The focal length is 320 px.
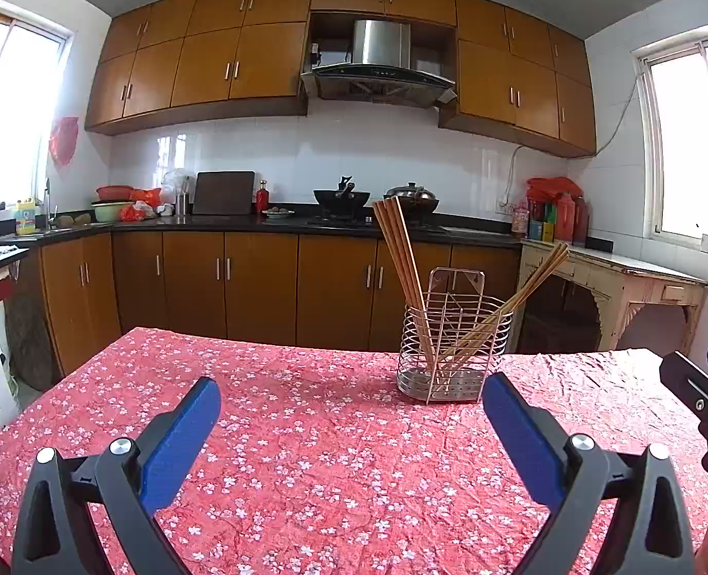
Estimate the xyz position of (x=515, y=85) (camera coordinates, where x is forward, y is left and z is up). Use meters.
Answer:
(1.458, -0.991, 1.230)

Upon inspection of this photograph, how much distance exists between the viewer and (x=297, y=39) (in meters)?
1.36

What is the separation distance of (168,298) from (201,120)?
1.23m

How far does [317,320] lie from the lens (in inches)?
61.58

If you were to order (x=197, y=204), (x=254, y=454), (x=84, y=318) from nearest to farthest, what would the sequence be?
1. (x=254, y=454)
2. (x=84, y=318)
3. (x=197, y=204)

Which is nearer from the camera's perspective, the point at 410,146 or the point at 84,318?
the point at 84,318

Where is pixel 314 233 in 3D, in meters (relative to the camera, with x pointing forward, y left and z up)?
(1.456, 0.185, 0.251)

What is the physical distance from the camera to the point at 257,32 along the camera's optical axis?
1.33 meters

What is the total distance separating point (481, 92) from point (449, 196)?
73.6 cm

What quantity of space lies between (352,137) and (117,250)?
1.59 meters

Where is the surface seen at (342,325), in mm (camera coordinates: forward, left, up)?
(1576, 55, -189)

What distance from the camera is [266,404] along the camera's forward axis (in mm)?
359

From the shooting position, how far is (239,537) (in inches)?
6.87

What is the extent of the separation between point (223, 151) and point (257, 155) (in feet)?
0.82

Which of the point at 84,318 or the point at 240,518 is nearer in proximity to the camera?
the point at 240,518

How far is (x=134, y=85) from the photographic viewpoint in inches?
53.33

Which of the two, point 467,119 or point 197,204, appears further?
point 197,204

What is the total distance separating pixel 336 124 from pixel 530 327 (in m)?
1.64

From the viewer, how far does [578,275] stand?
997mm

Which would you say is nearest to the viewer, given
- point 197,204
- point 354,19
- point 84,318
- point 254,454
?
point 254,454

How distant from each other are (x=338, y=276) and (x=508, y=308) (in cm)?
117.4

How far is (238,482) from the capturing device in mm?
233

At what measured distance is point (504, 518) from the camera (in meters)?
0.20
